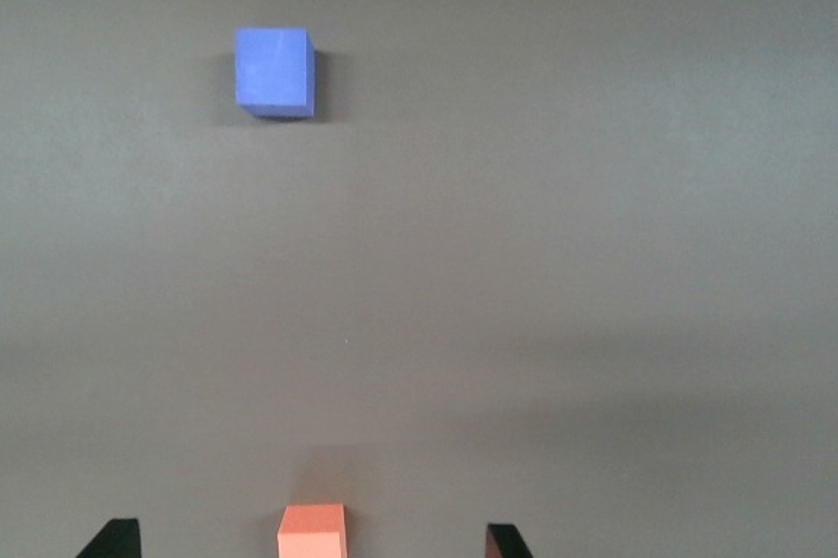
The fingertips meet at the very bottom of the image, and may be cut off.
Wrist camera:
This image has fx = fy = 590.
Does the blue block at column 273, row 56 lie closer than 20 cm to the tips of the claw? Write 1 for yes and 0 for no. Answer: 0
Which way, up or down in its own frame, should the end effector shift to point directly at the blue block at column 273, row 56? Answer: up
